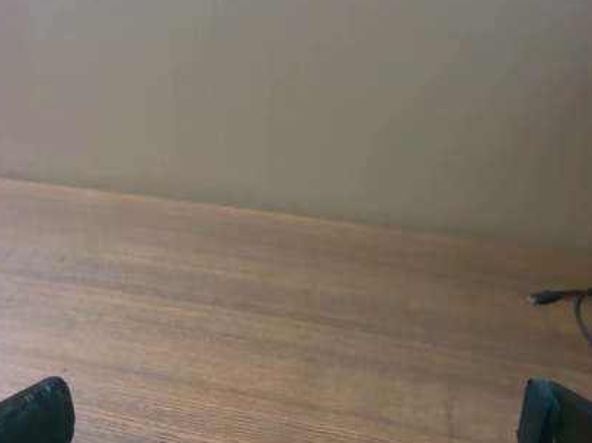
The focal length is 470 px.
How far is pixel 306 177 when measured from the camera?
0.644 metres

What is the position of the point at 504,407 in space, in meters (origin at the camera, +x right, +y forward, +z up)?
(0.157, 0.347, -0.140)

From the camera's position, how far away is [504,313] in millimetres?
464

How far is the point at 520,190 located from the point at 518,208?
0.080 feet

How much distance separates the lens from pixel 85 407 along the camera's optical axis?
32.4 centimetres

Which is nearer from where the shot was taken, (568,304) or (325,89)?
(568,304)

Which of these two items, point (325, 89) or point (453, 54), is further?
point (325, 89)

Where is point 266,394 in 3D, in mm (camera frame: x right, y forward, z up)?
(-21, 346, -128)

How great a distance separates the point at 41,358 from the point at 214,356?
133 millimetres

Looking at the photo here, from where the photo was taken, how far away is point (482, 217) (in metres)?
0.625

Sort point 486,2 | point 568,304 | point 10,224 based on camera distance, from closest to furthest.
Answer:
point 568,304 < point 486,2 < point 10,224

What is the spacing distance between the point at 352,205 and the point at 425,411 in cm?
34.9

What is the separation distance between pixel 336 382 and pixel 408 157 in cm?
34.4

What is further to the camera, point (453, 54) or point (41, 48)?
point (41, 48)

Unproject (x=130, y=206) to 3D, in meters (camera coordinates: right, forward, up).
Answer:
(-0.222, 0.636, 0.019)

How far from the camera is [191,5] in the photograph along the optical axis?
0.581 m

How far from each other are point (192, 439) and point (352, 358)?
0.473ft

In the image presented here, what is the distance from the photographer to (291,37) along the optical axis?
1.894 feet

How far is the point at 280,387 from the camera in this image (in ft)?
1.159

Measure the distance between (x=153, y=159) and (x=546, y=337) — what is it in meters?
0.532

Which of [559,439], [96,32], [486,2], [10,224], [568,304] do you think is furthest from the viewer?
[96,32]

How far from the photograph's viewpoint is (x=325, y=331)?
41.8 cm

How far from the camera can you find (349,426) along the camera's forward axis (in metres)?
0.323
